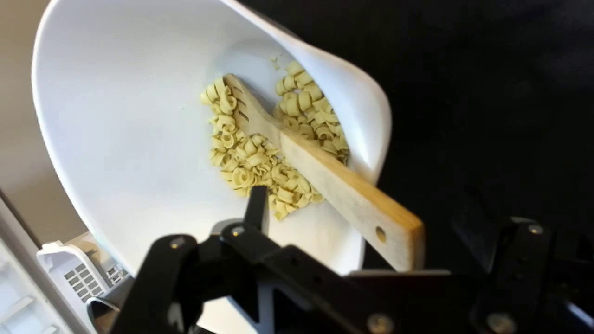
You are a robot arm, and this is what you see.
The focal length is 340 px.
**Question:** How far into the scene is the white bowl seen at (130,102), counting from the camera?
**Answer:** Depth: 30.9 centimeters.

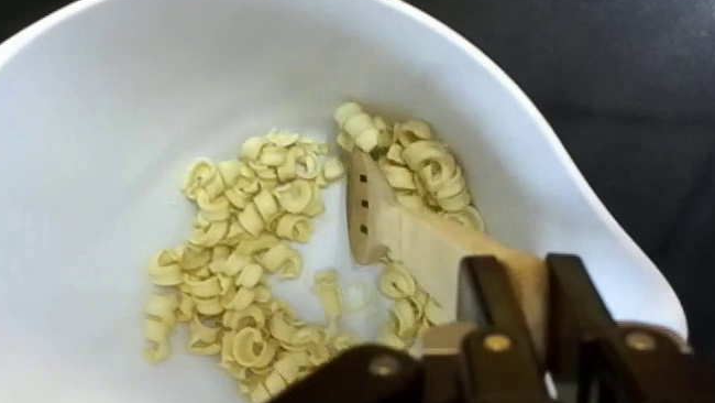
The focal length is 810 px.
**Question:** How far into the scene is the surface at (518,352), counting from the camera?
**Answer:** Depth: 12.3 centimeters.

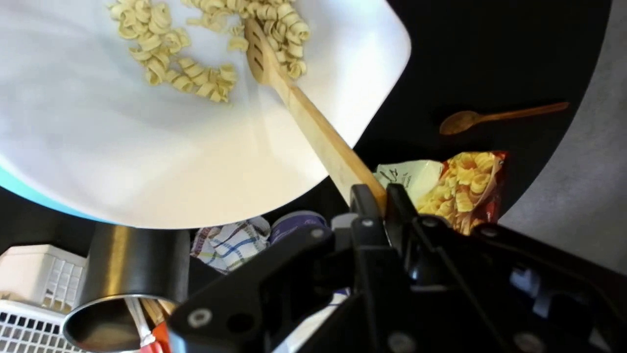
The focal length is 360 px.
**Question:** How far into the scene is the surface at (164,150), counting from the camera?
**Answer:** Depth: 36.5 centimeters.

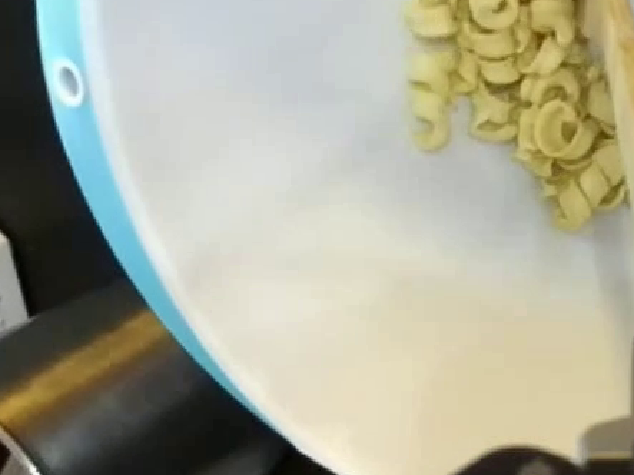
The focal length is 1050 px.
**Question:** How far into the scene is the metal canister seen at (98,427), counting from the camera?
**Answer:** Depth: 45.6 centimeters.

